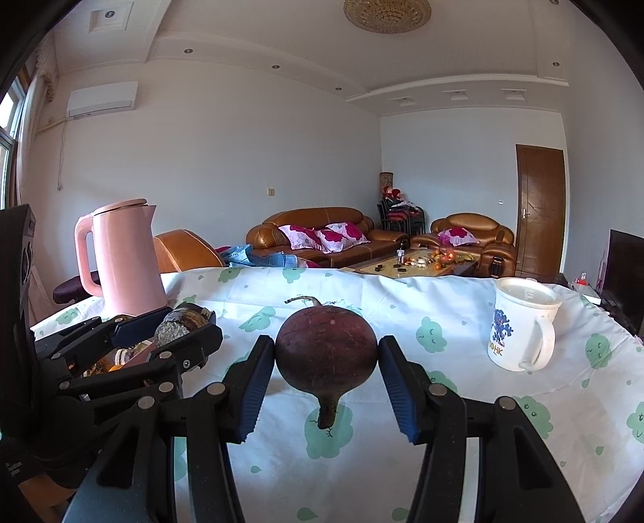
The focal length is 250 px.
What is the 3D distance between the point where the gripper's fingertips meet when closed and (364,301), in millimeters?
259

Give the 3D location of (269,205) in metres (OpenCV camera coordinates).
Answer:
(-0.692, -0.882, 2.919)

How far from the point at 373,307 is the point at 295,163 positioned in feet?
10.38

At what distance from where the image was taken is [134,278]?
0.34 m

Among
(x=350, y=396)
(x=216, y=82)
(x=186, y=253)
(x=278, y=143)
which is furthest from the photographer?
(x=278, y=143)

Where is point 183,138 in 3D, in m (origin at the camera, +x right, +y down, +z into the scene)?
(-1.484, -1.452, 1.985)

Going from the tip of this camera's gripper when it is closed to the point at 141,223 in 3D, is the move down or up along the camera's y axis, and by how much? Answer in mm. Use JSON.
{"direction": "up", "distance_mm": 133}

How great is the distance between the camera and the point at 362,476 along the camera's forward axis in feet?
0.45

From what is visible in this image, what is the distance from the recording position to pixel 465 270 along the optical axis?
71.55 inches

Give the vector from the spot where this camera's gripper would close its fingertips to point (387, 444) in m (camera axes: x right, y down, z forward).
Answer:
(0.050, 0.101, 0.034)

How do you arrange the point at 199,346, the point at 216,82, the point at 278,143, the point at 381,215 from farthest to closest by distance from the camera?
1. the point at 381,215
2. the point at 278,143
3. the point at 216,82
4. the point at 199,346

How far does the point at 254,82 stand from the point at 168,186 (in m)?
1.73

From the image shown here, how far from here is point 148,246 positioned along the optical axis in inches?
14.60

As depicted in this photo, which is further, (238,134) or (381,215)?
(381,215)

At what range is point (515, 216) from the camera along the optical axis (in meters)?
2.95

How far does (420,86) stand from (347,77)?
111.0 cm

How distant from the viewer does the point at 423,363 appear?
26.6cm

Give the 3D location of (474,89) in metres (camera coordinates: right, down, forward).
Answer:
(2.201, -2.761, 2.336)

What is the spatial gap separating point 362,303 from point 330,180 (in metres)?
3.51

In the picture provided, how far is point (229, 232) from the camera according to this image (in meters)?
2.62

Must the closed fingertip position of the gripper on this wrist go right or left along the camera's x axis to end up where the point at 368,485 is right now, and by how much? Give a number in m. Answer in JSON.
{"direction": "right", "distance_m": 0.030}

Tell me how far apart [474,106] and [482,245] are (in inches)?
97.54

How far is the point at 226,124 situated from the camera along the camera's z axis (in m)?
2.28

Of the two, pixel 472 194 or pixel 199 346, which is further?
pixel 472 194

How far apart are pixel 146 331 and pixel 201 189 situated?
8.617 ft

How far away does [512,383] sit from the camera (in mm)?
201

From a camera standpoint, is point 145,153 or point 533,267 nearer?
point 145,153
